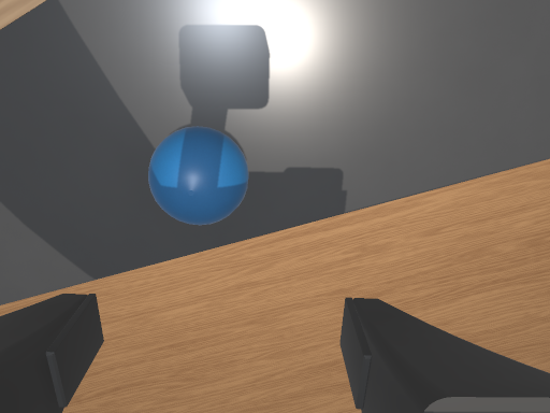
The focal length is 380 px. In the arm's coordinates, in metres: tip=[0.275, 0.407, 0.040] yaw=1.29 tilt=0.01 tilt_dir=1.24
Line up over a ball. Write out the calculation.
Ball: at (198, 175)
Where the gripper would land: (244, 176)
Offset right in the picture ≈ -0.022 m
Offset up in the picture ≈ 0.005 m
Picture right, in the arm's axes = (cos(yaw), sin(yaw)) = (cos(1.29), sin(1.29)) = (0.277, 0.961)
Picture up, in the arm's axes = (-sin(yaw), cos(yaw)) = (-0.961, 0.277)
Move = offset right * picture right + offset up * picture up = -0.022 * (0.277, 0.961) + 0.005 * (-0.961, 0.277) = (-0.011, -0.020) m
Goal = tip + move = (0.275, 0.407) + (-0.011, -0.020) = (0.264, 0.387) m
Distance to move = sqrt((-0.011)^2 + (-0.020)^2) = 0.023 m
Lined up before the move (within 0.02 m)? 0.023 >= 0.02, so no
